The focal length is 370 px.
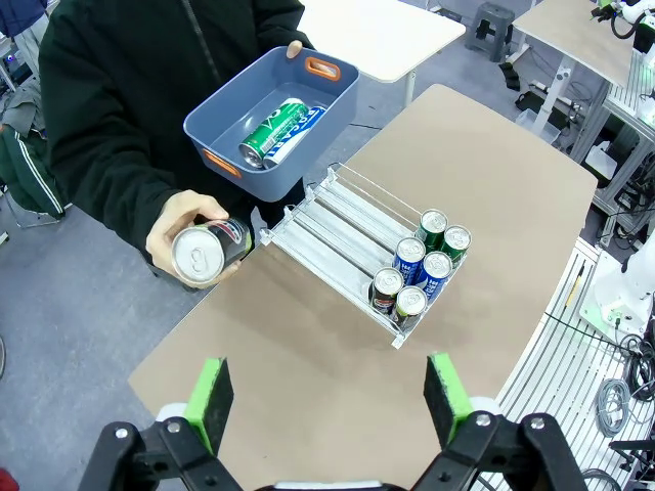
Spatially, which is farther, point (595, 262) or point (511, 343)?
point (595, 262)

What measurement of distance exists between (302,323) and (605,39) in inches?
81.18

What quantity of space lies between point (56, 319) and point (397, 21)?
7.436 feet

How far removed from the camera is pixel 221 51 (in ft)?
2.04

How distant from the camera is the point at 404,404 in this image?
25.06 inches

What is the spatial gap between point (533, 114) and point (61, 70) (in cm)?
262.5

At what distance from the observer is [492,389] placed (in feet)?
2.09

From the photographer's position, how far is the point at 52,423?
4.441 feet

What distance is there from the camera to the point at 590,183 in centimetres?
86.3

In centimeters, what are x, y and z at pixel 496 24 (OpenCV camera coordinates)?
(134.4, -178.7, 234.1)

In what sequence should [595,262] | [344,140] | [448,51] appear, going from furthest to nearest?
[448,51]
[344,140]
[595,262]

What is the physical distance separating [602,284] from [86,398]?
215.8 centimetres

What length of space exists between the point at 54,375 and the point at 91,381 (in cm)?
27.2

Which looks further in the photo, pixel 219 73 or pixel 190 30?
pixel 219 73

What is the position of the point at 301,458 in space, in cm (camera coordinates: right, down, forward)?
(-5.0, 38.7, 59.5)

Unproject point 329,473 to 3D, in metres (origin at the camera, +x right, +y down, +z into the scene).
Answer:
(0.000, 0.410, 0.581)

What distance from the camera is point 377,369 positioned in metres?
0.67

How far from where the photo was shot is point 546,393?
0.73 meters

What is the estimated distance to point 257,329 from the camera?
28.24 inches

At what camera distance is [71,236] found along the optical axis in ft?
6.26

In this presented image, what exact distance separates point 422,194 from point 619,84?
121.3 centimetres

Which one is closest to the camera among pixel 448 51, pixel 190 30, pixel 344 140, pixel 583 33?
pixel 190 30

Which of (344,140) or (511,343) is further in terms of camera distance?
(344,140)
